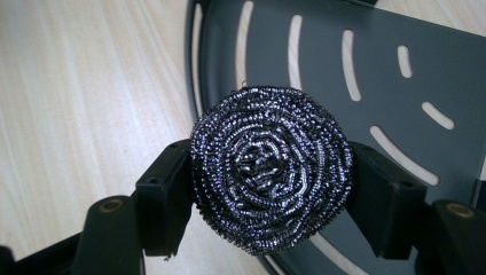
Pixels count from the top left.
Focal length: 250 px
distance camera to the silvery-black steel scourer (metres) ... 0.073
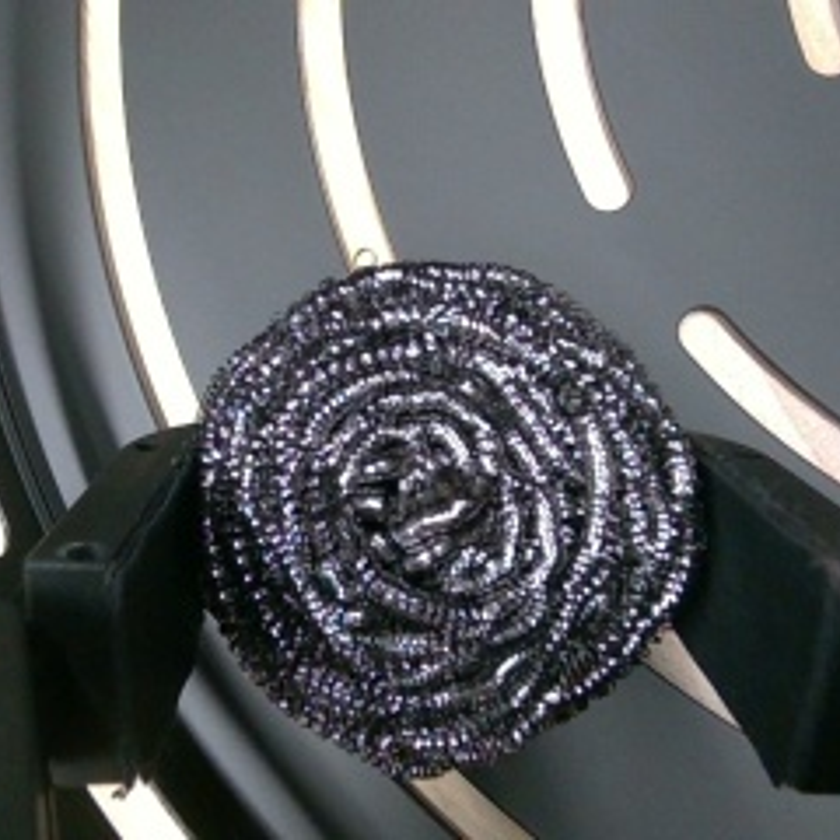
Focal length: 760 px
distance camera to the silvery-black steel scourer (metres) ... 0.073
